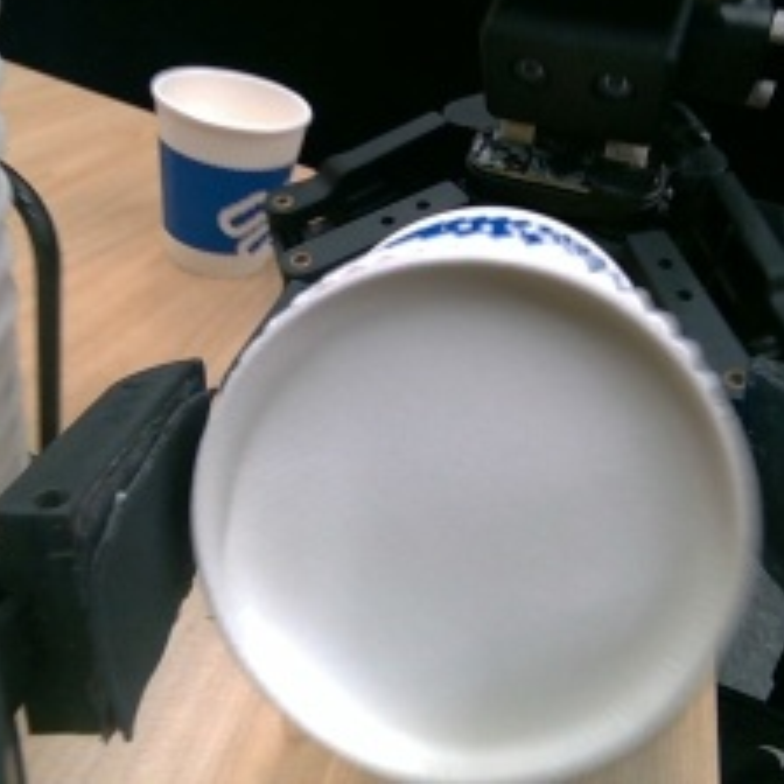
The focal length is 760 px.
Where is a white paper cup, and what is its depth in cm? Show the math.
Pixel: (477, 495)
Opposite edges: (298, 302), (656, 732)
Size in pixels = √((656 − 298)² + (732 − 302)²) = 560 px
Physical size ≈ 5.8 cm
Depth = focal length × physical size / size in pixels = 760 × 5.8 / 560 = 7.9 cm
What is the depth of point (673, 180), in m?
0.179
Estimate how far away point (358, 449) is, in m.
0.081
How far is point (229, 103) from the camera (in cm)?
41.4
